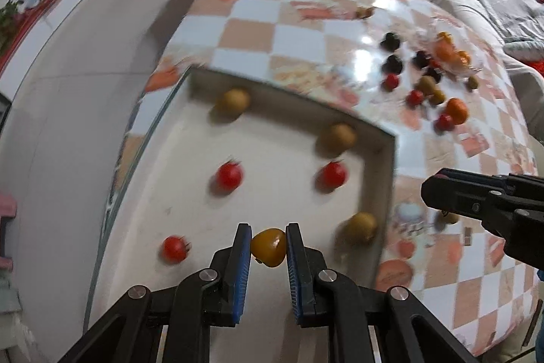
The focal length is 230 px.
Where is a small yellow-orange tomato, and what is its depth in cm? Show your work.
Pixel: (268, 246)
Edges: (268, 228), (268, 267)
Size in pixels = 267 - 228 = 39 px
True size ≈ 2.1 cm
Distance = focal length · true size / size in pixels = 230 · 2.1 / 39 = 12.4 cm
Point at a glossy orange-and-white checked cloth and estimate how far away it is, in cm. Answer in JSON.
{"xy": [304, 36], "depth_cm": 27.2}
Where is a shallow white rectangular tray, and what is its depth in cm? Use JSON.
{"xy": [198, 207], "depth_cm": 19.2}
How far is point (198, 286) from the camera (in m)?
0.07
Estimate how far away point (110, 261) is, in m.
0.16
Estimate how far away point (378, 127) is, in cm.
19.9
